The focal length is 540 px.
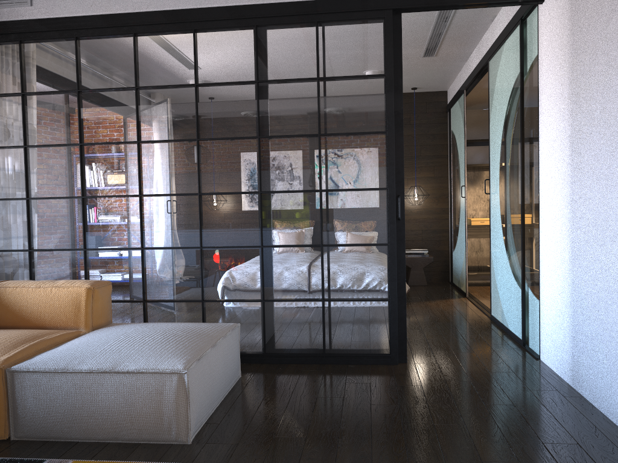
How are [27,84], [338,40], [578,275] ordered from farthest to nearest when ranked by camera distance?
[27,84]
[338,40]
[578,275]

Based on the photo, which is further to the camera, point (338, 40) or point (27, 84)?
point (27, 84)

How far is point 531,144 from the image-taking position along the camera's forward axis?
3.85m

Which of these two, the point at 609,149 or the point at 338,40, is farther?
the point at 338,40

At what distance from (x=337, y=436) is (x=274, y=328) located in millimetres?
1312

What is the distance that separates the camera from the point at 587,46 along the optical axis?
279cm

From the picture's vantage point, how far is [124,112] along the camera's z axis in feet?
12.3

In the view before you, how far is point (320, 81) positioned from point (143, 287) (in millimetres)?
1888

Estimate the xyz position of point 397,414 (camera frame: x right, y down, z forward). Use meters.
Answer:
(0.45, 0.92, 2.73)

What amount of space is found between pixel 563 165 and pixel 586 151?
34cm

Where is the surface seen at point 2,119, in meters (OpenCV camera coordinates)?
(-2.21, -0.84, 3.86)

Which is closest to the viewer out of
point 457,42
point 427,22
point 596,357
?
point 596,357

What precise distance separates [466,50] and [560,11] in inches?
103

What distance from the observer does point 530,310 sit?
12.9 ft

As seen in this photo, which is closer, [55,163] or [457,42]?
[55,163]

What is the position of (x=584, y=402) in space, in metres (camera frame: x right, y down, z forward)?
(1.46, 0.89, 2.84)

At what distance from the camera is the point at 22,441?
251cm

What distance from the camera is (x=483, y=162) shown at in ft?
24.9

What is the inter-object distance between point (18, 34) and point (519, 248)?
3.98 m

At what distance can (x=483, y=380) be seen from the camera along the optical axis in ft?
10.6

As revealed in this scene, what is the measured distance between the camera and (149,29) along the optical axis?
3695mm

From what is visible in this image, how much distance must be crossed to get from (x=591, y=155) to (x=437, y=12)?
2.36m

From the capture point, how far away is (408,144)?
7.69 m
